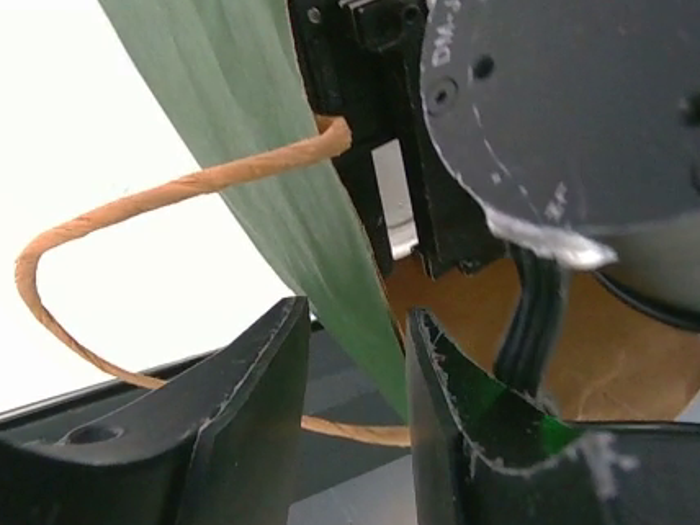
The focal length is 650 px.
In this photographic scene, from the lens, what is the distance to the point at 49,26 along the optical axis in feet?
1.089

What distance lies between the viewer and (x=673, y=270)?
7.4 cm

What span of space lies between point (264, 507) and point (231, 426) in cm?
2.7

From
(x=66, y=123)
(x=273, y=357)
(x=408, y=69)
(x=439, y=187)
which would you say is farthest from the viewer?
(x=66, y=123)

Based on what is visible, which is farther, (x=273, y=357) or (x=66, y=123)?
(x=66, y=123)

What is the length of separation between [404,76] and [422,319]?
0.199 ft

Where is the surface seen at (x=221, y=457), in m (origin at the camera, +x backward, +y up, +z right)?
(-0.073, -0.022, -0.014)

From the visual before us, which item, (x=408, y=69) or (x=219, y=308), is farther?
(x=219, y=308)

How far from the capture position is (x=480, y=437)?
0.243 ft

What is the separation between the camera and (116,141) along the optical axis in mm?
363

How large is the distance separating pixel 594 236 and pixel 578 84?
0.064 ft

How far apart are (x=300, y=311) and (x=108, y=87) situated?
269 mm

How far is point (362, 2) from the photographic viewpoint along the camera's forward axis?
5.72 inches

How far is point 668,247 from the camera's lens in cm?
6.7

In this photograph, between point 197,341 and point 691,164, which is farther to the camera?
point 197,341

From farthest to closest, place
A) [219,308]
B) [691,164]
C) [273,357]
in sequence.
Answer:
[219,308], [273,357], [691,164]

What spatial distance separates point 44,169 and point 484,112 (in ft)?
1.072

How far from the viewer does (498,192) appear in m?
0.078

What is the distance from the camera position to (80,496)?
47 millimetres

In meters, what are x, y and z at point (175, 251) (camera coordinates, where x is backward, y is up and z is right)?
(-0.396, 0.007, -0.106)

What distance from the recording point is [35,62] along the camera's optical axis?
0.335m

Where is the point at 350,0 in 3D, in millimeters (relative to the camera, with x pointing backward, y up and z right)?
(-150, 62, 0)

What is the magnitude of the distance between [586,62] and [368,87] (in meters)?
0.099
